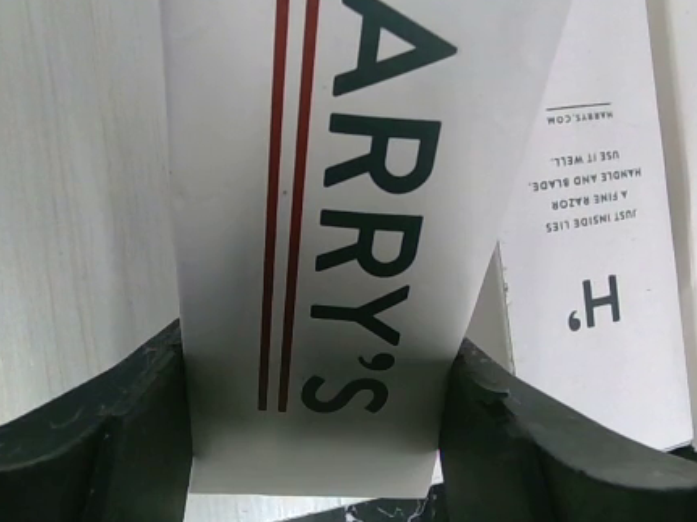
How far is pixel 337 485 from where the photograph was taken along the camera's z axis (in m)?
0.138

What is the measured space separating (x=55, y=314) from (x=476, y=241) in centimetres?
11.0

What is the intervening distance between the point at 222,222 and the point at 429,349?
0.144 ft

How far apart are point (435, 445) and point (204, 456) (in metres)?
0.048

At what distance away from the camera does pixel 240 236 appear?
98 millimetres

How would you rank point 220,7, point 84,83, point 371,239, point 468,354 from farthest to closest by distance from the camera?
point 84,83, point 468,354, point 371,239, point 220,7

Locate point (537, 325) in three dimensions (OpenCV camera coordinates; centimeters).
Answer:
(4.7, 1.6, 15.8)

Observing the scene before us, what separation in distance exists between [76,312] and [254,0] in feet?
0.357

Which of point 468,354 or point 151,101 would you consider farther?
point 151,101

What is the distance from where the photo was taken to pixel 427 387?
0.394ft

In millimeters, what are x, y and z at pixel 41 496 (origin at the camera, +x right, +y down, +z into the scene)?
(-29, 22, 59)

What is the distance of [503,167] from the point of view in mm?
93

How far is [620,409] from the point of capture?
167mm

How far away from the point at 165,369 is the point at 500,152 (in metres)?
0.065

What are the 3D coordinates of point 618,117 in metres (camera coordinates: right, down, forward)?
(0.069, -0.037, 0.163)

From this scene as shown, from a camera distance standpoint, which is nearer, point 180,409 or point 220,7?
point 220,7

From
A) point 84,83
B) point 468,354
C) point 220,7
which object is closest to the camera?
point 220,7

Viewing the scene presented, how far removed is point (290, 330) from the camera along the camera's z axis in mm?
109

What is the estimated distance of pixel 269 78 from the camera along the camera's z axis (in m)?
0.083

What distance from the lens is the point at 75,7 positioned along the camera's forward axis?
155mm

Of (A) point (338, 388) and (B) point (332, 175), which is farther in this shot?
(A) point (338, 388)

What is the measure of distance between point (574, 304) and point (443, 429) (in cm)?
5.4

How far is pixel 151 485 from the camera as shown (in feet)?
0.317
